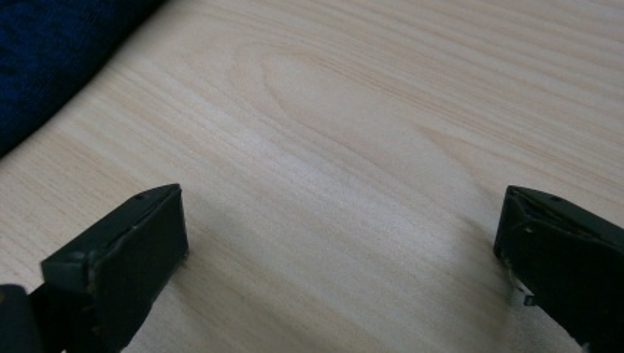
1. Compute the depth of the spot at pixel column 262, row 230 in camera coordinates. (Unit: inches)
3.9
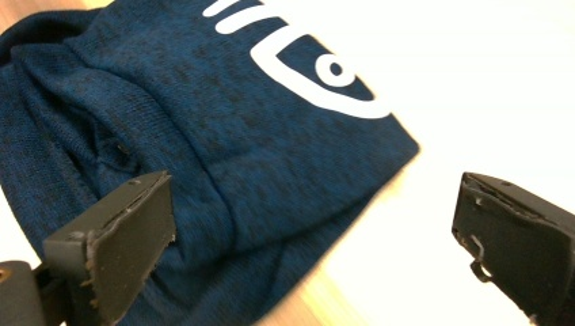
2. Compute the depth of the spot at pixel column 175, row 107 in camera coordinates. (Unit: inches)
5.8
